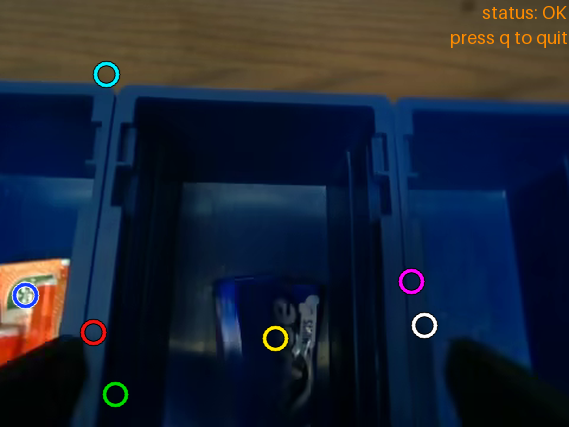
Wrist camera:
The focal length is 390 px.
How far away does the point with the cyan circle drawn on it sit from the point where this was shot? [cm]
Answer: The point with the cyan circle drawn on it sits about 23.3 cm away.
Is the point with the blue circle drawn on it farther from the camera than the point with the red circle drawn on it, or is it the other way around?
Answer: That would be the point with the blue circle drawn on it.
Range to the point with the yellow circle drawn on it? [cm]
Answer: Estimated at 16.9 cm.
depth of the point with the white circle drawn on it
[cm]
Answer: It's roughly 12.3 cm from the lens.
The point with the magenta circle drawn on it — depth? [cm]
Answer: Depth: 12.6 cm.
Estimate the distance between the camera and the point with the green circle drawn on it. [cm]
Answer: Its depth is about 12.0 cm.
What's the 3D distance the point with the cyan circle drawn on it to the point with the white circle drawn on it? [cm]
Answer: Somewhere around 22.4 cm.
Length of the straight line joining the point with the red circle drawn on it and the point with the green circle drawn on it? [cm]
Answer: Just about 2.3 cm.
